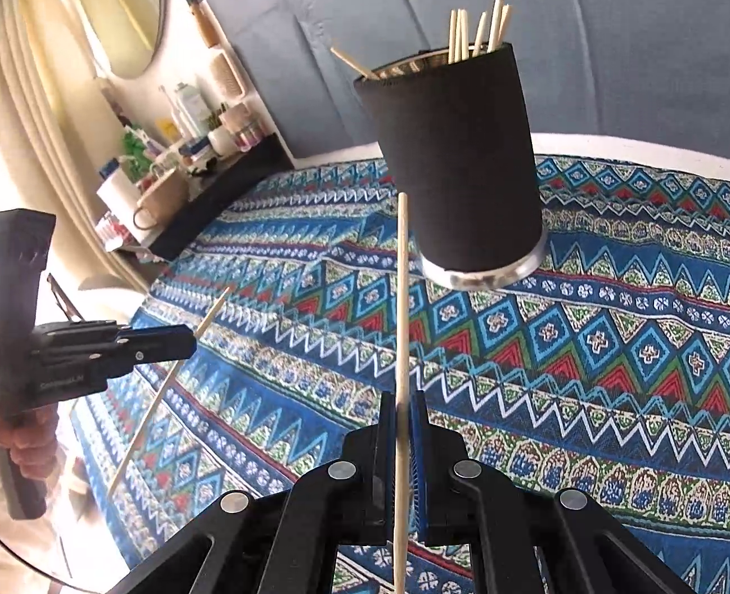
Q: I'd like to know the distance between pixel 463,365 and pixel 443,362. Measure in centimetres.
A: 1.4
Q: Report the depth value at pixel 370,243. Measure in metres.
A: 0.352
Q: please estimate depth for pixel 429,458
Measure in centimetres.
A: 7.8
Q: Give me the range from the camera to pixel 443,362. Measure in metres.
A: 0.222
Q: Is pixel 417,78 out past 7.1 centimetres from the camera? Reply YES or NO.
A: YES.
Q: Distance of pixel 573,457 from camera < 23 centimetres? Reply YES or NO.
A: YES.
